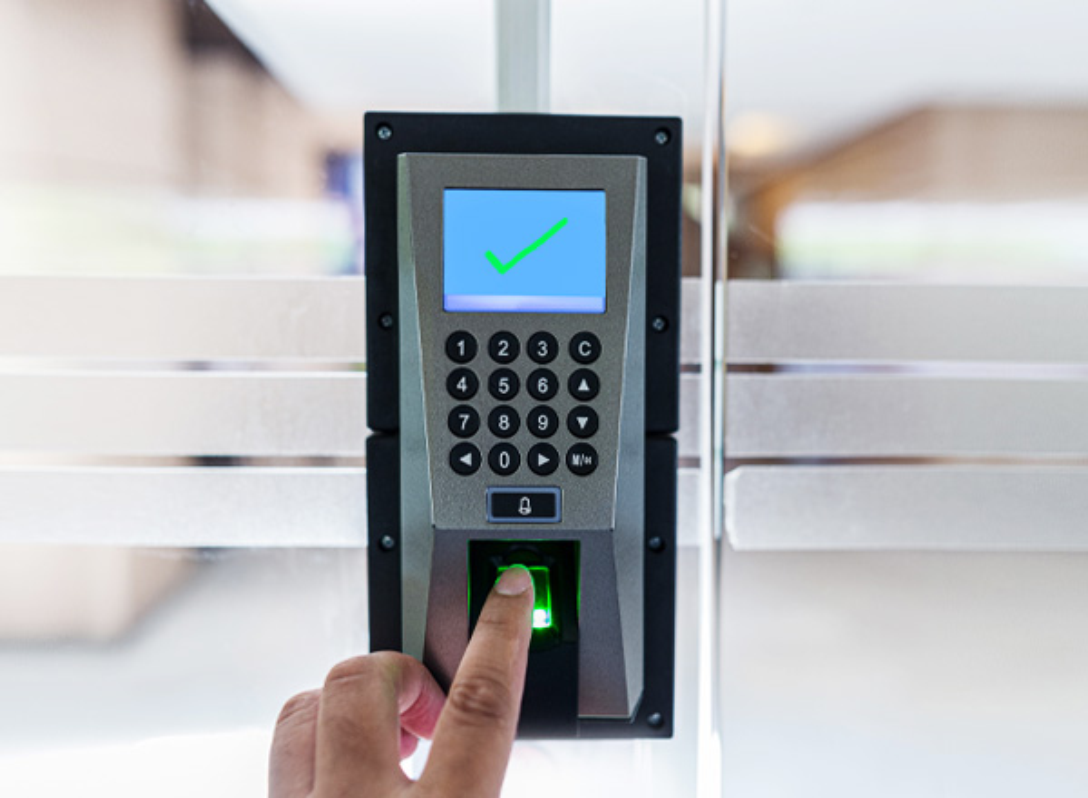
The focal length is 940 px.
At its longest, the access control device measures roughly 0.195 m.
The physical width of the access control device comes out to 0.097 m.
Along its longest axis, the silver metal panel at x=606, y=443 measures 0.176 m.
